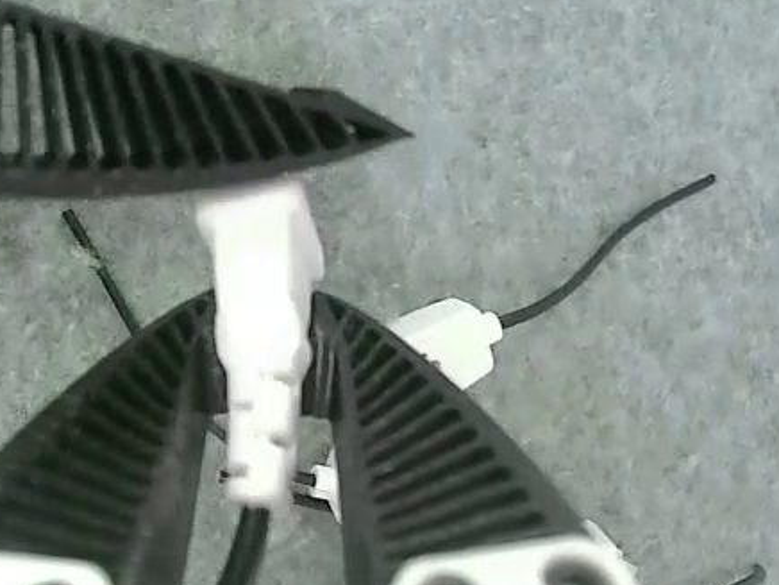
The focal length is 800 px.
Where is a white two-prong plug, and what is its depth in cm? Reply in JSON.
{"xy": [258, 244], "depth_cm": 10.8}
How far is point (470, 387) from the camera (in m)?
0.320
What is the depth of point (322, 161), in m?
0.110
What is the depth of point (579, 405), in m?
0.341
